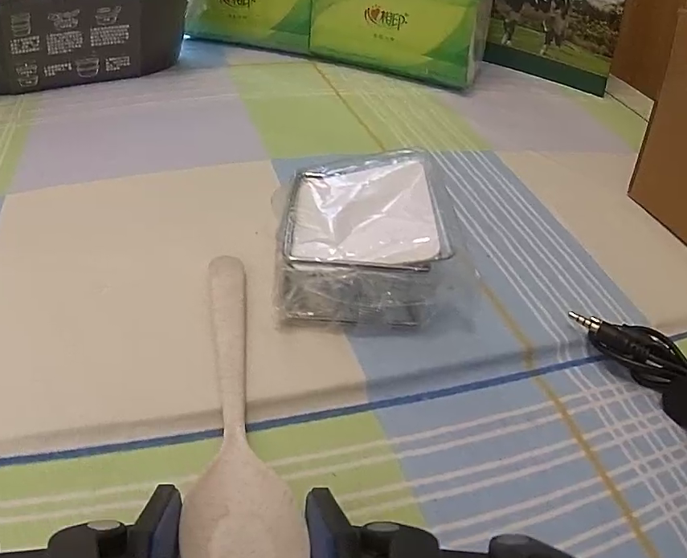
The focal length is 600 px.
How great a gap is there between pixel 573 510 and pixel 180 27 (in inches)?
16.50

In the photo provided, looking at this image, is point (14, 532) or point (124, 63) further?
point (124, 63)

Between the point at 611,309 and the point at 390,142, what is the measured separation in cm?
16.8

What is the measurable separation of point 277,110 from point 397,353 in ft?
0.736

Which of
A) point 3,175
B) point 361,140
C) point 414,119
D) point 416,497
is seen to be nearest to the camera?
point 416,497

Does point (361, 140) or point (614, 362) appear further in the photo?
point (361, 140)

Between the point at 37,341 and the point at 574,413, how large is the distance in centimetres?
20.0

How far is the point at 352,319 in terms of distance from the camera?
22.3 centimetres

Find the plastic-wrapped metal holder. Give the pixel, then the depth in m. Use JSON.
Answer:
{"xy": [357, 250], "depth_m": 0.213}

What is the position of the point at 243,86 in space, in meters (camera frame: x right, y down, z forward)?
(-0.068, -0.140, 0.415)

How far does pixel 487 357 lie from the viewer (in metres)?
0.223

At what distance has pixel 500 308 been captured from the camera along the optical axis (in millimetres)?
248

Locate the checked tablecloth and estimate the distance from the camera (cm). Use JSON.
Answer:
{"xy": [114, 293], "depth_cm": 22.5}

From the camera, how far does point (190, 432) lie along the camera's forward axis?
0.586 ft

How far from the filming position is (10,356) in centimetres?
19.2

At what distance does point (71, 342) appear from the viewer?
202 millimetres

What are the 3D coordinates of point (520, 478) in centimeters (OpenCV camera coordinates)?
(5.9, 6.2, 18.1)

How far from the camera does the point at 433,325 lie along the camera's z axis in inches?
9.18

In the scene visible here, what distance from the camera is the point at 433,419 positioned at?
7.73 inches

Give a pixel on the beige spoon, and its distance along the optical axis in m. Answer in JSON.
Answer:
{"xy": [238, 478], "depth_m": 0.148}
